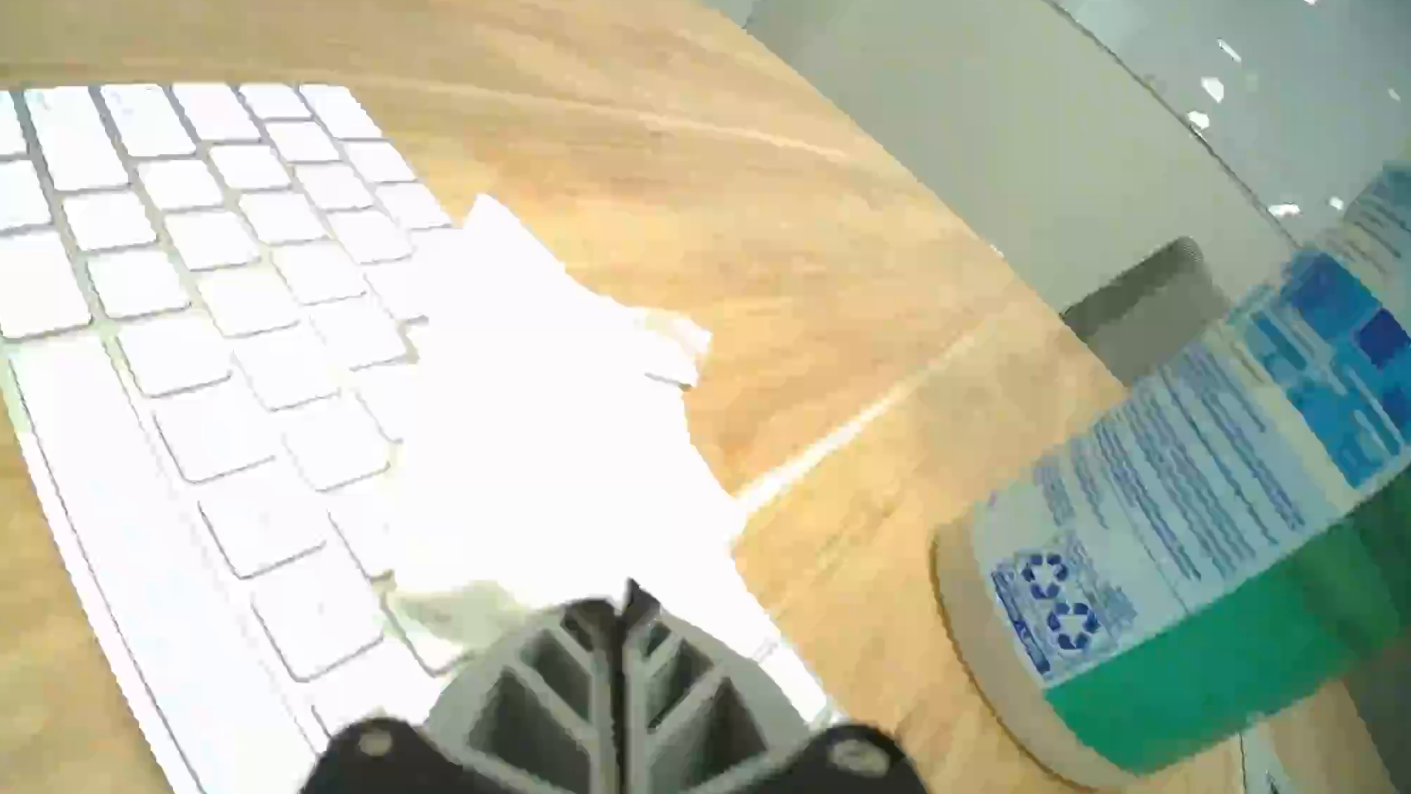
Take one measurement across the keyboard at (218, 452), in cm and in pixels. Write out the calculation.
True size ≈ 6.9 cm
Edges: (43, 510), (414, 388)
Size in pixels = √((414 − 43)² + (510 − 388)²) = 391 px
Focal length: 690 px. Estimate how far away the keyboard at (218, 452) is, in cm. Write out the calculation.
Distance from the camera = focal length × true size ÷ size in pixels = 690 × 6.9 ÷ 391 = 12.2 cm
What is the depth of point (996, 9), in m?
2.085
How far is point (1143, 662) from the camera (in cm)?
16.3
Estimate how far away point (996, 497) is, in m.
0.223
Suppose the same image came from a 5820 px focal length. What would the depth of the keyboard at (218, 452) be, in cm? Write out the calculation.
Distance from the camera = focal length × true size ÷ size in pixels = 5820 × 6.9 ÷ 391 = 102.7 cm
